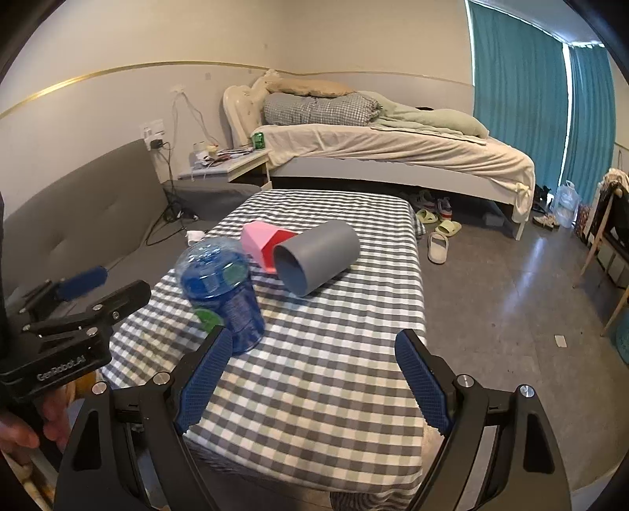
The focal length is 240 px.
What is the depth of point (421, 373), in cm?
8.1
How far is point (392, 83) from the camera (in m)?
2.071
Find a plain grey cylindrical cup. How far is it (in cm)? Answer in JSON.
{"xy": [317, 254], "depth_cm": 27.8}
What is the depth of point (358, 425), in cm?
17.1
